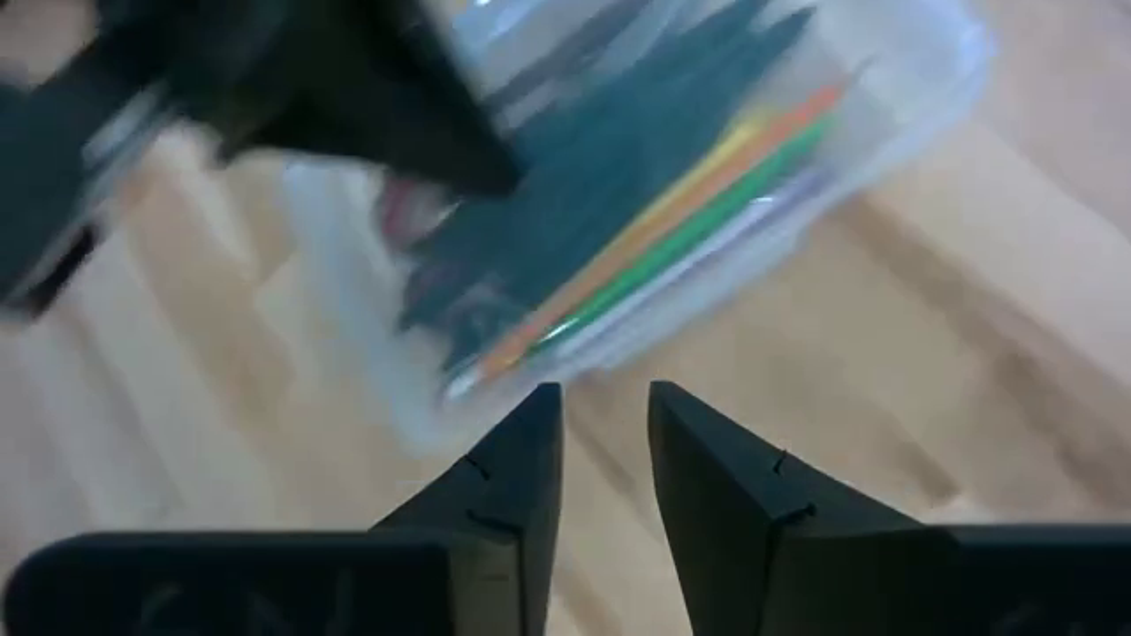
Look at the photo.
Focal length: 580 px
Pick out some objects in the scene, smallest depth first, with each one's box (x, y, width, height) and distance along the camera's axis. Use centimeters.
clear plastic container: [283, 0, 710, 450], 19.9 cm
green pencil: [528, 115, 303, 240], 21.0 cm
orange pencil: [452, 85, 391, 305], 22.1 cm

